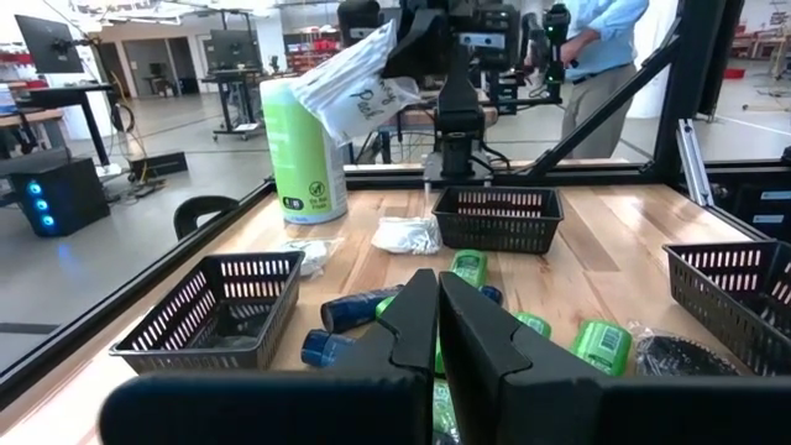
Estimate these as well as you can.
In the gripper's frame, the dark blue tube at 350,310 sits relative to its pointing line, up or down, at six inches down.
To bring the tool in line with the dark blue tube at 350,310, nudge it left.
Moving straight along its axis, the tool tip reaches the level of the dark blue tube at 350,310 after nine inches.
